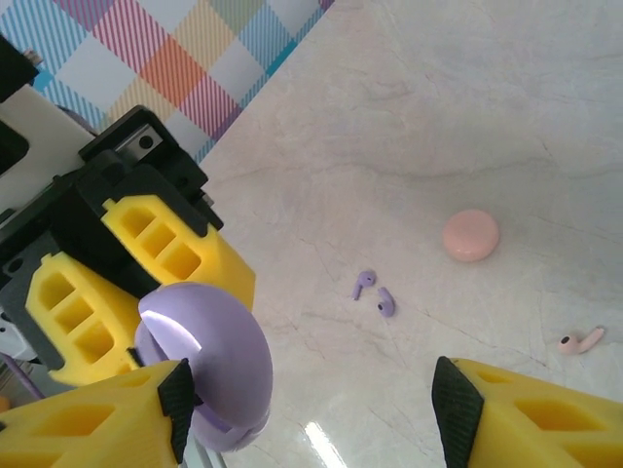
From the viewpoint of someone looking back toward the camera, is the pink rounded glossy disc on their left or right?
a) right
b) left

b)

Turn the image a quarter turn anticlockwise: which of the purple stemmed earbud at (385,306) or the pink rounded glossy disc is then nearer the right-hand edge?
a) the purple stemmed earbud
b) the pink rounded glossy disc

a)

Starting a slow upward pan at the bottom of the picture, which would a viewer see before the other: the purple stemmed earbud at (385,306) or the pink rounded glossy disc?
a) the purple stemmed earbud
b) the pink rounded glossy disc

a)

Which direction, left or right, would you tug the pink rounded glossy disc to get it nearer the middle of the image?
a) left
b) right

a)

